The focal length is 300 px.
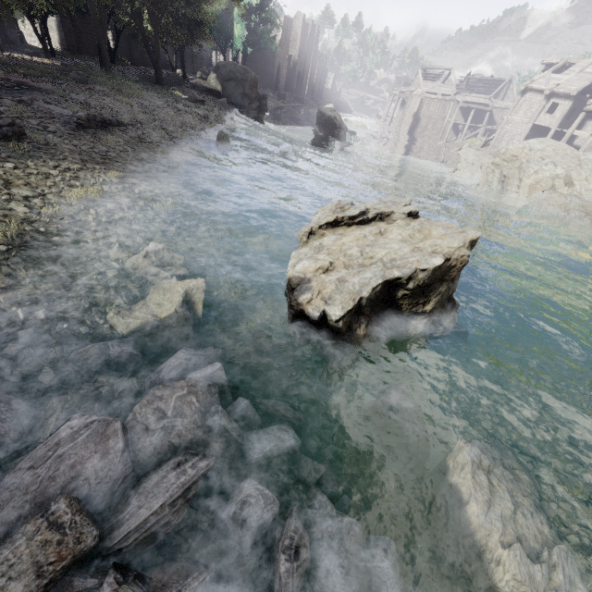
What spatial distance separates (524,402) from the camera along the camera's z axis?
17.8 feet

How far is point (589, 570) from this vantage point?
349 cm

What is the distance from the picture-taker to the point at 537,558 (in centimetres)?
311

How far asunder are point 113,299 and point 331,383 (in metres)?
3.87

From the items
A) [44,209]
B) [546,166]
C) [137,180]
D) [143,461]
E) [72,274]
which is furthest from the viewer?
[546,166]

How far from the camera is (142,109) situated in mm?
13484

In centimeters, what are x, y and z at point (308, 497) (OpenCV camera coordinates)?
(14, 226, 332)

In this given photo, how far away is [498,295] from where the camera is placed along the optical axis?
877cm

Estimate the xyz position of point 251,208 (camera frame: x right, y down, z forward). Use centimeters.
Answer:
(-145, -283, 959)

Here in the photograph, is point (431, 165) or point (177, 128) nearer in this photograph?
point (177, 128)

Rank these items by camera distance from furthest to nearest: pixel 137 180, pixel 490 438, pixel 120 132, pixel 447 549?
pixel 120 132 > pixel 137 180 > pixel 490 438 > pixel 447 549

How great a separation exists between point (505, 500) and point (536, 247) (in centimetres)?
1471

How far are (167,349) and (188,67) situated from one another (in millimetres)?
61098

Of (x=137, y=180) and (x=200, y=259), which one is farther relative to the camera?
(x=137, y=180)

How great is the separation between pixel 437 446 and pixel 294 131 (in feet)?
111

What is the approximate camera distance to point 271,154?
16.6 metres

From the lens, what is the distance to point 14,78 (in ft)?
35.1

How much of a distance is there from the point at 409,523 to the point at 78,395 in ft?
13.9

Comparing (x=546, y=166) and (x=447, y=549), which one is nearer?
(x=447, y=549)

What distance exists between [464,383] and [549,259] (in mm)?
11460

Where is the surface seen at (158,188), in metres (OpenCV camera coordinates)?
(-3.72, -2.92, 8.01)

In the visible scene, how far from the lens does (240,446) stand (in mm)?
3480

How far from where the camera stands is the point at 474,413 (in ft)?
16.8
